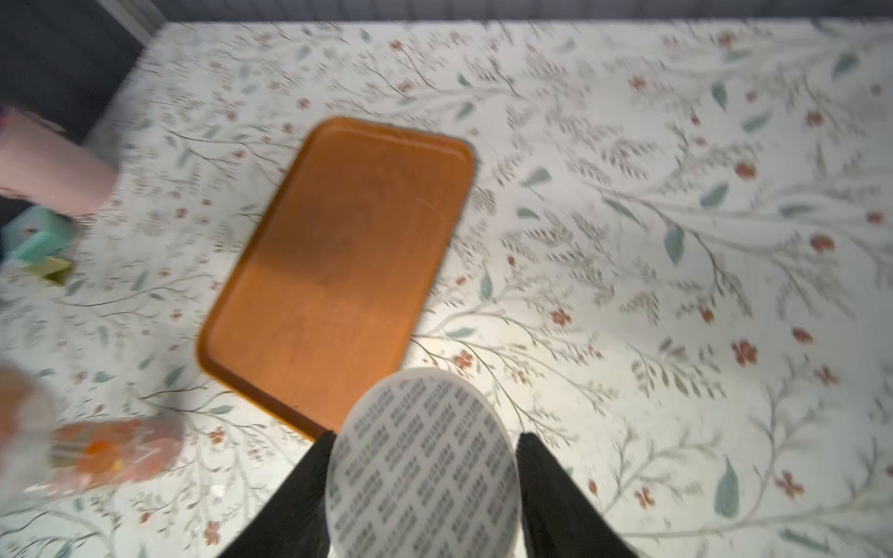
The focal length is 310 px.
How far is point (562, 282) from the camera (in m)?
0.273
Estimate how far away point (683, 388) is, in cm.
22.9
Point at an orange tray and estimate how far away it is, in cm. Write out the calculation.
Pixel: (317, 308)
Endpoints: (266, 409), (419, 132)
Apparent size = sqrt((419 - 266)^2 + (409 - 132)^2) = 316 px
True size ≈ 30.9 cm
Distance = focal length * true size / apparent size = 310 * 30.9 / 316 = 30.3 cm
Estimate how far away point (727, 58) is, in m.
0.303
